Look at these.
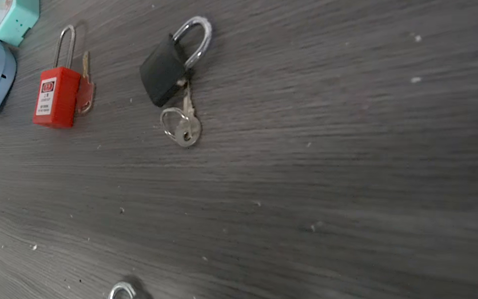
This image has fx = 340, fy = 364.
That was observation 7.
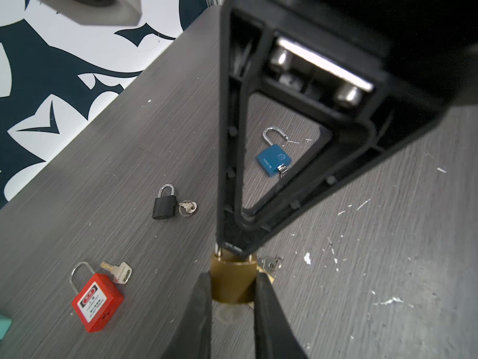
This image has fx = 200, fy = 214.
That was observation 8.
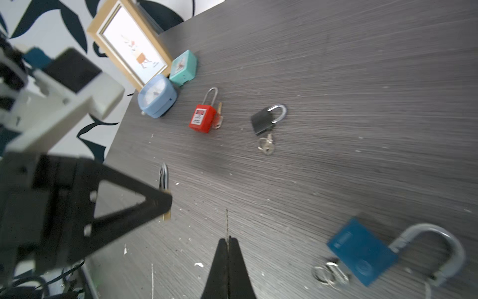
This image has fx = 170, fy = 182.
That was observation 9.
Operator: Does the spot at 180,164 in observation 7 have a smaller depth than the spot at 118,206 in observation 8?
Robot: yep
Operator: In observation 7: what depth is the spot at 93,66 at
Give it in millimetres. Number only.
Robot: 255
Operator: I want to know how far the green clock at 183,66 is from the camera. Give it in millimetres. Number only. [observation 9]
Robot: 394
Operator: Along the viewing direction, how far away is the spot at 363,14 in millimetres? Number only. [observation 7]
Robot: 157
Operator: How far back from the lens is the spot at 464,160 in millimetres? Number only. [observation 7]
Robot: 133
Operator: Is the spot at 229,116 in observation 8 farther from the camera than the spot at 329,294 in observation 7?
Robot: nope
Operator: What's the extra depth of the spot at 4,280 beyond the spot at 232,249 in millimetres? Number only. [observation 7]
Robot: 111
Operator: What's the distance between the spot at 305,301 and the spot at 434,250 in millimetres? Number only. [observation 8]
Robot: 137
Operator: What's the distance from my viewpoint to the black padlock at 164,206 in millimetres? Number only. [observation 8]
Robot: 286
